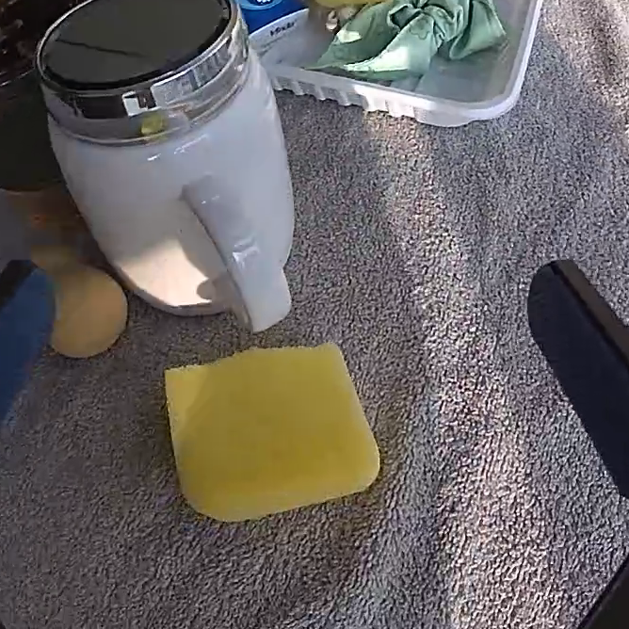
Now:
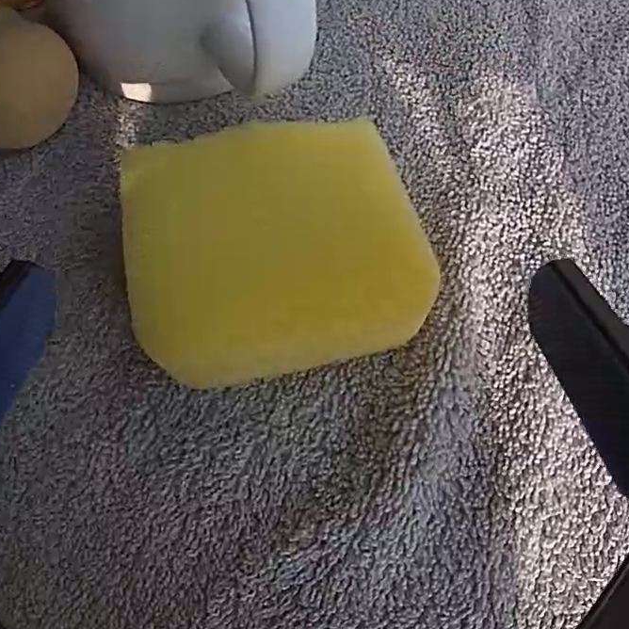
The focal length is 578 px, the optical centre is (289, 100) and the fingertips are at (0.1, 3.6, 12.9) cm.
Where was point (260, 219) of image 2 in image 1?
[259, 420]
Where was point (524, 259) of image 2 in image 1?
[456, 425]
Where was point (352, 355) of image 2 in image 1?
[329, 498]
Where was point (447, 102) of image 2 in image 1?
[406, 304]
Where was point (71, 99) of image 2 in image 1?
[123, 319]
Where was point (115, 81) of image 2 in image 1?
[154, 302]
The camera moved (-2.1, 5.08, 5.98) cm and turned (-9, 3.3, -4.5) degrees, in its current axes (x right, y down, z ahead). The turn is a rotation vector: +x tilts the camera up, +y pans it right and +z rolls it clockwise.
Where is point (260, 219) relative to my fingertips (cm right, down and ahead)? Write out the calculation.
Same point in image 1: (259, 420)
Lens distortion: too large to triangulate
Estimated depth: about 12.4 cm
Right of the camera = (x - centre x) * depth / focal length = (260 - 289) * 12.4 / 578 = -0.6 cm
Down from the camera = (y - centre y) * depth / focal length = (219 - 100) * 12.4 / 578 = 2.6 cm
Offset = (right, down, depth) - fingertips = (-0.6, 2.6, 12.4) - (0.1, 3.6, 12.9) = (-0.7, -1.0, -0.5) cm
Between the fingers? maybe
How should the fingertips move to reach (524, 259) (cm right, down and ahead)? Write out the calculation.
Same point in image 1: (456, 425)
Lens distortion: large, but it mostly cancels out here
Corrected for the turn = (456, 425) rotated by (9, -3.3, 4.5) degrees = (390, 321)
Parallax in x = 390 - 524 = -134 px
Pixels from centre = 390 - 289 = 101 px
Depth = (focal length * move right - pixels from centre * move ahead) / parallax = (578 * (-2.1) - 101 * 5.98) / (-134) = (-1213.8 - 603.98) / (-134) = -1817.78 / (-134) = 13.6 cm
Right of the camera: about 6.0 cm
Down from the camera: about 4.1 cm
Offset = (right, down, depth) - fingertips = (6.0, 4.1, 13.6) - (0.1, 3.6, 12.9) = (5.9, 0.5, 0.7) cm
Between the fingers? no
